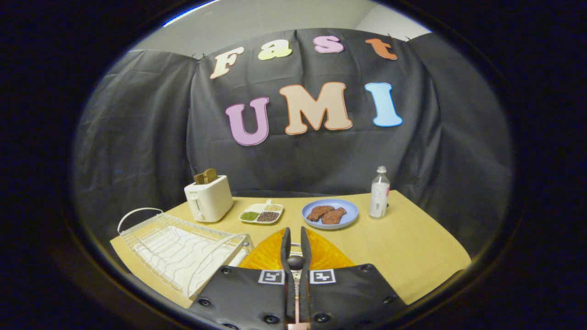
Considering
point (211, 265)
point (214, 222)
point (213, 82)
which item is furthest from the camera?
point (213, 82)

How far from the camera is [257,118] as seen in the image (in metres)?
0.805

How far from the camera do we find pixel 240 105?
2.644 feet

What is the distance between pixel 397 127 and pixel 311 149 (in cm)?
50.9

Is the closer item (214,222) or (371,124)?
(214,222)

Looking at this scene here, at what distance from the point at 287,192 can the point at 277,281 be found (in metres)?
0.823

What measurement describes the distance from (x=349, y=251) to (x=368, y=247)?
0.055 meters

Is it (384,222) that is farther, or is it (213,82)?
(213,82)

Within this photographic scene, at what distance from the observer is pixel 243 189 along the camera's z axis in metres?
0.924

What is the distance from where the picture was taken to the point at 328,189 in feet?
2.664

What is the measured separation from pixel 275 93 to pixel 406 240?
976 mm

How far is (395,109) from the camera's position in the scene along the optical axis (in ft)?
2.083

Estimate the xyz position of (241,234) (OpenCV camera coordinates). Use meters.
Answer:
(-0.120, 0.165, 0.295)

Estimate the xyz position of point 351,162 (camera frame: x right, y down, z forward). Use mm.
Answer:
(295, -51, 751)

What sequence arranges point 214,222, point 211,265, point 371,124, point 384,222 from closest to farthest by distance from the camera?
point 211,265, point 384,222, point 214,222, point 371,124

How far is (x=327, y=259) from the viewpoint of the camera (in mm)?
81

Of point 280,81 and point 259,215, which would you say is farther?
point 280,81

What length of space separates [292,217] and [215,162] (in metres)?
0.701

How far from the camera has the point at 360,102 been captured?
68.0cm

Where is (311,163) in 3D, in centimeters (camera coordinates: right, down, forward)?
(8.8, -4.4, 80.4)

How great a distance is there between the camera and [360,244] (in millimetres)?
335

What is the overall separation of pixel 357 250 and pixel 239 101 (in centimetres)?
101.9

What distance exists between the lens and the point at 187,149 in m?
0.941
